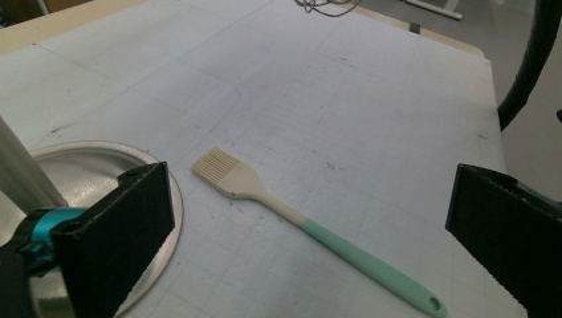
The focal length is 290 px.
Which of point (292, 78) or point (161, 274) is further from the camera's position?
point (292, 78)

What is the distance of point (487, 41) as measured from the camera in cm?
234.3

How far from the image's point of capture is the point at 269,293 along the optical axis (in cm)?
17.7

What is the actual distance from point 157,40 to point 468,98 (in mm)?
409

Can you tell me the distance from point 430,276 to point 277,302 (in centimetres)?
11.1

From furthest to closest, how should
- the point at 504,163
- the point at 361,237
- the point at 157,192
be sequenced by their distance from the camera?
the point at 504,163 > the point at 361,237 > the point at 157,192

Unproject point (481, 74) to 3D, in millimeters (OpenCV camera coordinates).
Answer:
(308, -127, 435)

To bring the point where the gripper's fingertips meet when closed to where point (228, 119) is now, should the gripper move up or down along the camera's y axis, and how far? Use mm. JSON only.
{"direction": "up", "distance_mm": 43}

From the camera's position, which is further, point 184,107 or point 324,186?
point 184,107

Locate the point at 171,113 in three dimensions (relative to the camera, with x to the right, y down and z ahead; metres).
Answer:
(-0.102, -0.042, 0.270)

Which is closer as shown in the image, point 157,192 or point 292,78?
point 157,192

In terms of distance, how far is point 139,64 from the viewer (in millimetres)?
314

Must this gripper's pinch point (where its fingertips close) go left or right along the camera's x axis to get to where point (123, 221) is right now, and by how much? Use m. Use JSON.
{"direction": "left", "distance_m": 0.049}

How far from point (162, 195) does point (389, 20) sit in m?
0.61

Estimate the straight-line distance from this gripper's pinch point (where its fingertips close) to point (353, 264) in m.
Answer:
0.11

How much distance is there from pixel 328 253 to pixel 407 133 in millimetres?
177

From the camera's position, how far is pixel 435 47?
18.87 inches

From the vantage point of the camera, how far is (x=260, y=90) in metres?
0.32

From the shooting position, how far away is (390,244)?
21.3 centimetres

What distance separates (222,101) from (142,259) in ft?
0.77

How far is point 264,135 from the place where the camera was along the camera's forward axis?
27.0 cm

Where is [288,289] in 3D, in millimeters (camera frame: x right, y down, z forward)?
(5, 83, 180)

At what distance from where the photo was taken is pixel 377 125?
1.015ft

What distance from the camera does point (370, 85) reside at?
1.187 feet

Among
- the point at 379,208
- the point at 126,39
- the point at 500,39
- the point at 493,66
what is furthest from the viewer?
the point at 500,39

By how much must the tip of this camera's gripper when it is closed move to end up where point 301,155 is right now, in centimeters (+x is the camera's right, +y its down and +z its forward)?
(0.8, -0.8, 14.7)

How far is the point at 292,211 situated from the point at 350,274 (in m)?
0.06
